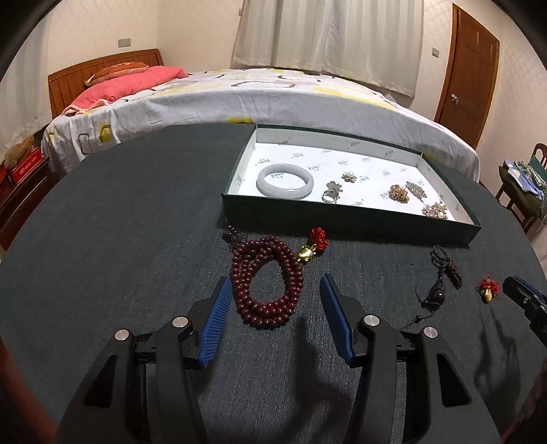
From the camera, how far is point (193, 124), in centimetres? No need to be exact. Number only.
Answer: 51
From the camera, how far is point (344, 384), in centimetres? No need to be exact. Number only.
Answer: 11
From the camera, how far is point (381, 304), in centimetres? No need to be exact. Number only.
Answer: 15
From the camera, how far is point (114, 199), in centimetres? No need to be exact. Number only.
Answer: 23
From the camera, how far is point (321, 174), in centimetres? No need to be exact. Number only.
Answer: 28
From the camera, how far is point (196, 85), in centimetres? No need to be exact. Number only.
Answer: 65
